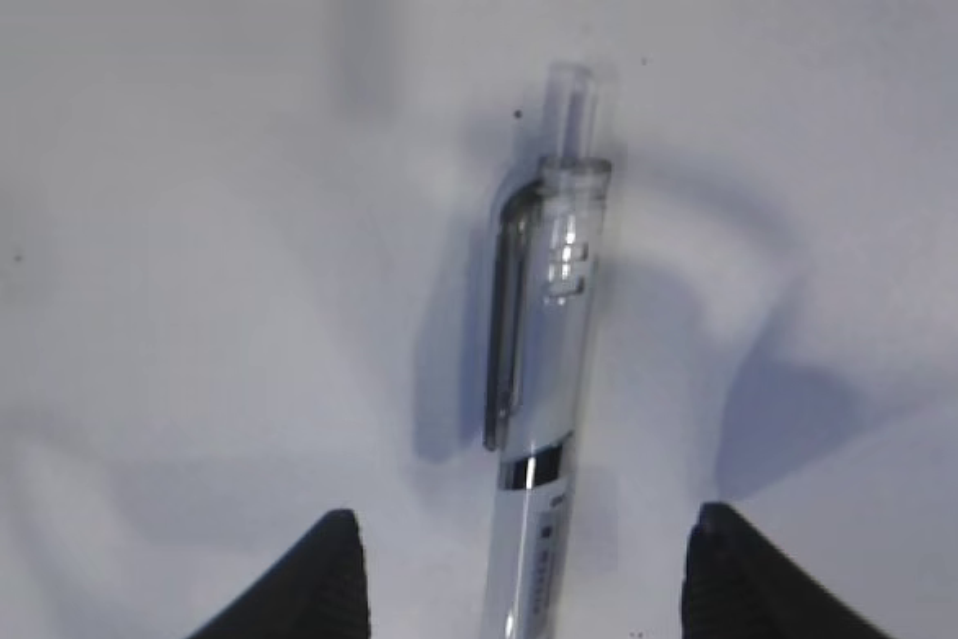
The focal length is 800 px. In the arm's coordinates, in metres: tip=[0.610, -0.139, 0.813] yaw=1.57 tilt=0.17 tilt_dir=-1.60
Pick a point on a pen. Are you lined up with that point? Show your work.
Pen: pixel (550, 224)
Spot straight below the gripper: (524, 504)
Gap right in the picture ≈ 0.003 m
Gap up in the picture ≈ 0.044 m
Picture right, in the arm's axes = (cos(yaw), sin(yaw)) = (cos(1.57), sin(1.57)) = (0.001, 1.000)
Picture up, in the arm's axes = (-sin(yaw), cos(yaw)) = (-1.000, 0.001)
Move = gap right × picture right + gap up × picture up = 0.003 × (0.001, 1.000) + 0.044 × (-1.000, 0.001) = (-0.044, 0.003) m
Goal = tip + move = (0.610, -0.139) + (-0.044, 0.003) = (0.566, -0.136) m
Length of the move = √((-0.044)² + 0.003²) = 0.044 m
Lined up (within 0.02 m)? 0.044 ≥ 0.02, so no
